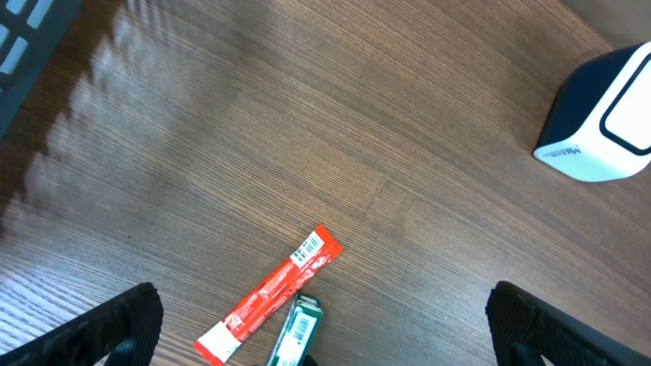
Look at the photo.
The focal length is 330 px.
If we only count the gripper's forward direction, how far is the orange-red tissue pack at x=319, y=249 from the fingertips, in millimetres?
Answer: Something like 185 mm.
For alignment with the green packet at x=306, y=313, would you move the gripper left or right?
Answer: I'm going with left.
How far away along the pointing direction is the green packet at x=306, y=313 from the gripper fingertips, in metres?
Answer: Roughly 0.13 m.
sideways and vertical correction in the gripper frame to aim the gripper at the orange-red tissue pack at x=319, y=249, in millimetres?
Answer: It's 6 mm to the left and 123 mm down in the gripper's frame.
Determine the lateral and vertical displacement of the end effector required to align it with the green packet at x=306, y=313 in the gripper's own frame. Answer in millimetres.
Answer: The alignment correction needed for the green packet at x=306, y=313 in the gripper frame is 16 mm to the left and 151 mm down.
